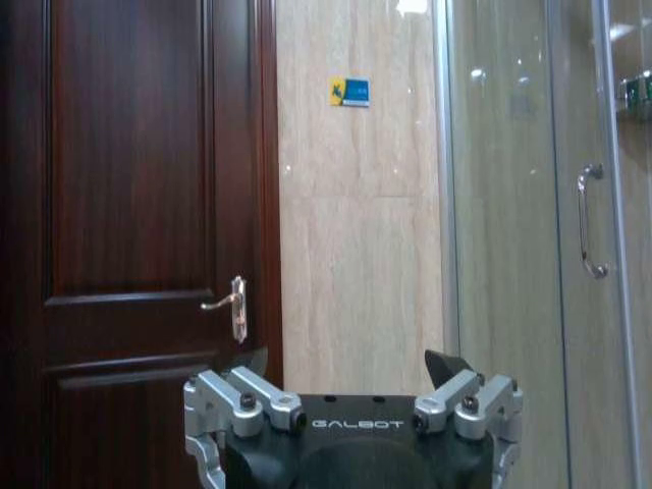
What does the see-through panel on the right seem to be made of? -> Clear glass
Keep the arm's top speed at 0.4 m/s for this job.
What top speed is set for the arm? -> The arm's top speed is set to 0.4 m/s.
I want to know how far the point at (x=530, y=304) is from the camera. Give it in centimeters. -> 74.1
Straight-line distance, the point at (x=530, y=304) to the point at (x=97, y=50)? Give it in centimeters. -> 125.3
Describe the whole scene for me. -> A dark brown paneled door with a metal lever stands on the left, next to a beige stone-look wall with a small blue and yellow sign. On the right is a glass door or panel with a shiny curved handle. A black and silver gripper reaches in from the bottom.
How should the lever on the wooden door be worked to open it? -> Grip it and press down gently.
